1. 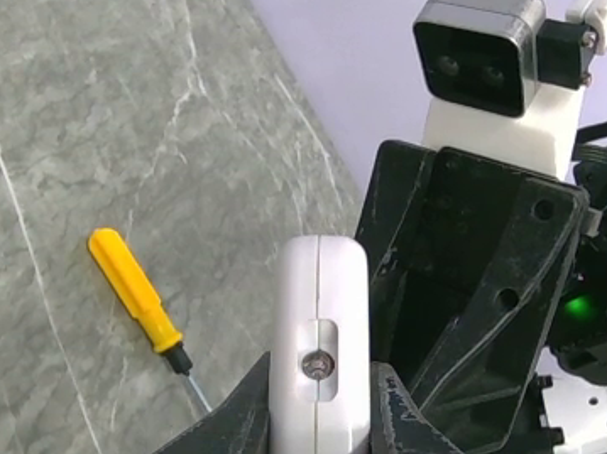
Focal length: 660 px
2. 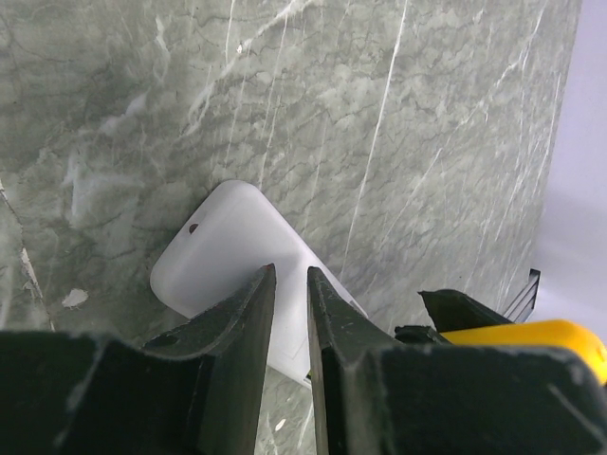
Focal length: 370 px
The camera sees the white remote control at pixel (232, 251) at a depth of 13.9 centimetres.
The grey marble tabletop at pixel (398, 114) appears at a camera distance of 22.4 centimetres.
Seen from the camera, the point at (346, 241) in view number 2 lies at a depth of 21.5 centimetres.
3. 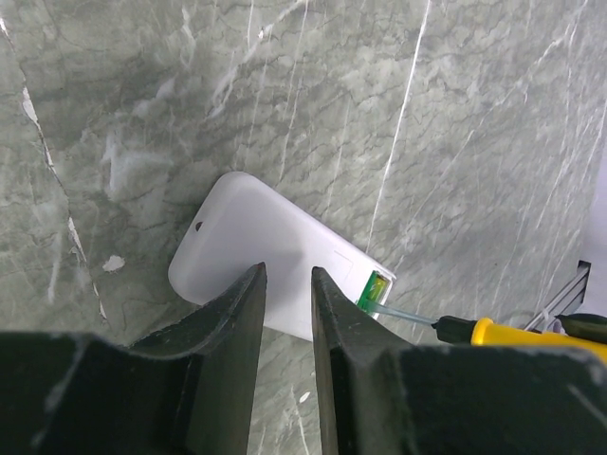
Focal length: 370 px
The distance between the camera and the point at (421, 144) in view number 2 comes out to 25.1 centimetres.
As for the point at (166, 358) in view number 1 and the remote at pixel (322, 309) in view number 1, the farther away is the point at (166, 358) in view number 1.
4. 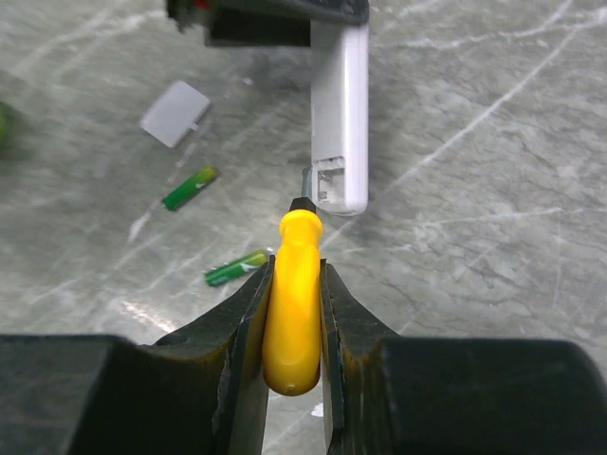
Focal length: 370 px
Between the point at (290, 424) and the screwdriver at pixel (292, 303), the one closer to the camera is the screwdriver at pixel (292, 303).
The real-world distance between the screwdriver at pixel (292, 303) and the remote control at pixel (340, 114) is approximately 12.1 centimetres.
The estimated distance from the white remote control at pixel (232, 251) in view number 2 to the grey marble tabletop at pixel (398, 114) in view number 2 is 14.3 centimetres.
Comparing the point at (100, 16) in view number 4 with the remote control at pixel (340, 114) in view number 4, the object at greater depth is the point at (100, 16) in view number 4.
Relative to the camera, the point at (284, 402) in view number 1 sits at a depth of 10.3 centimetres.
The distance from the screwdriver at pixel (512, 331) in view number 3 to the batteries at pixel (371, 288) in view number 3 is 7.7 centimetres.
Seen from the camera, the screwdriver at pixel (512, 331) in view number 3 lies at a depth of 15.9 centimetres.
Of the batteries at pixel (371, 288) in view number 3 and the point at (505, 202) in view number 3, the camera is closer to the batteries at pixel (371, 288) in view number 3.
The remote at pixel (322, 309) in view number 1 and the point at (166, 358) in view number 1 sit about 32.7 centimetres from each other.
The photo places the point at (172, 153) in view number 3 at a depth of 13.8 centimetres.
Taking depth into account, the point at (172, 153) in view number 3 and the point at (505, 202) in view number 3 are 29.9 centimetres apart.
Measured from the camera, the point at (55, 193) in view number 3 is 11.8 centimetres away.
